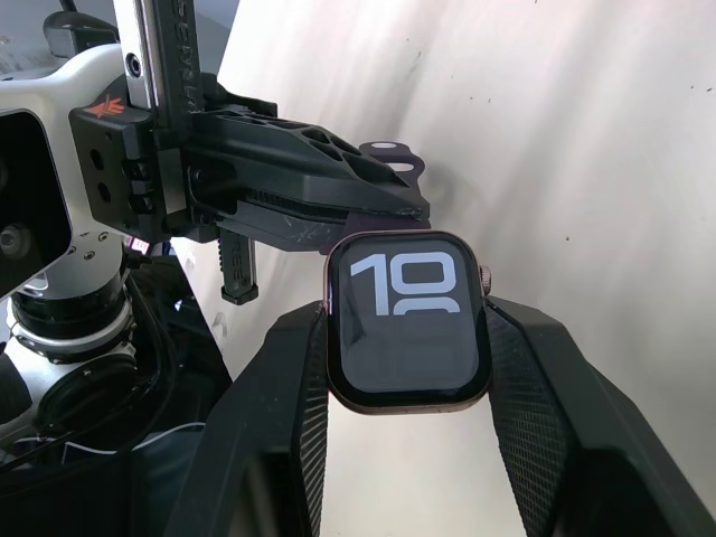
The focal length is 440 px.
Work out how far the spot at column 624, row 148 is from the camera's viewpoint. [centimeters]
Approximately 11.7 centimeters
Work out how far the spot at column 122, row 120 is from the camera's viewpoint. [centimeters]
Approximately 10.9 centimeters
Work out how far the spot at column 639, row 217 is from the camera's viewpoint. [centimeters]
Approximately 11.1 centimeters
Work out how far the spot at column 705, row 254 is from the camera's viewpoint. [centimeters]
Approximately 9.7 centimeters
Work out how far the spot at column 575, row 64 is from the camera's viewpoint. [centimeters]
Approximately 13.6 centimeters
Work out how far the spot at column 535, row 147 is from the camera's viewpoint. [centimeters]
Approximately 14.2 centimeters
